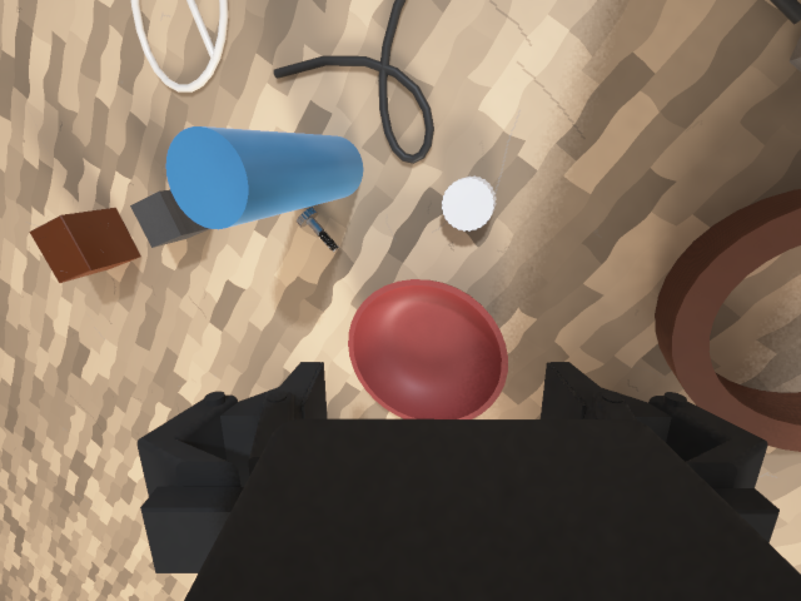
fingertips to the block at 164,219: Left by 14 cm, up by 5 cm and forward by 10 cm
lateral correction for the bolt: Left
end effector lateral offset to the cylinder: Left by 5 cm
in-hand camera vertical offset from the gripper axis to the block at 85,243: Up by 3 cm
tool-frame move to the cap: Right by 2 cm, up by 6 cm and forward by 7 cm
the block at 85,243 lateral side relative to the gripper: Left
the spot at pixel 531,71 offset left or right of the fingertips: Right by 4 cm
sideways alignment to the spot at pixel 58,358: Left by 30 cm
